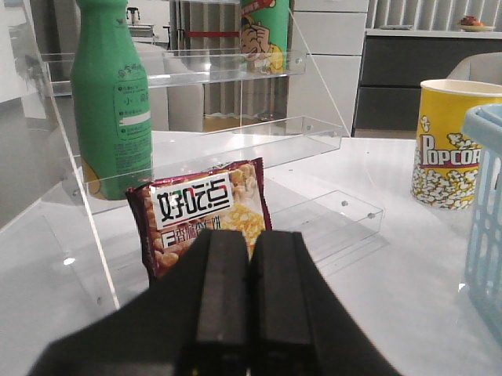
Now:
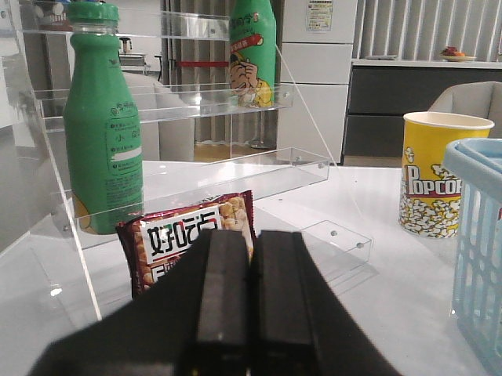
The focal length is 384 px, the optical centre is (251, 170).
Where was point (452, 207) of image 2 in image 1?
[468, 178]
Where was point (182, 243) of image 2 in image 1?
[192, 209]
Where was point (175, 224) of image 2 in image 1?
[185, 190]
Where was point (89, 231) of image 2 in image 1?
[99, 196]
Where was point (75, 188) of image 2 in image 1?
[84, 153]
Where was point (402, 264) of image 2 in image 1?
[414, 235]
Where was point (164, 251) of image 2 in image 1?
[174, 217]
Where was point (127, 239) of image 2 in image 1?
[137, 205]
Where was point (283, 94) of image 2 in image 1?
[295, 60]
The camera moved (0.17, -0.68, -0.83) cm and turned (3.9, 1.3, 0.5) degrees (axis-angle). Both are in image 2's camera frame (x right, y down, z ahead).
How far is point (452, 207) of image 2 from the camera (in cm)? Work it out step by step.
Same point in image 1: (468, 178)
Lens distortion: small
Without the rotation = (468, 178) rotated by (-3.9, -1.3, -0.5) degrees = (458, 202)
Shift in x = 458 - 452 = 6 px, too small to triangulate
Estimated depth: about 57.2 cm
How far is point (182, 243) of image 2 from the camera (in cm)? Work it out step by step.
Same point in image 1: (192, 209)
Lens distortion: small
Without the rotation = (192, 209) rotated by (-3.9, -1.3, -0.5) degrees = (183, 236)
Shift in y = 236 - 243 = -7 px, too small to triangulate
Estimated depth: about 35.1 cm
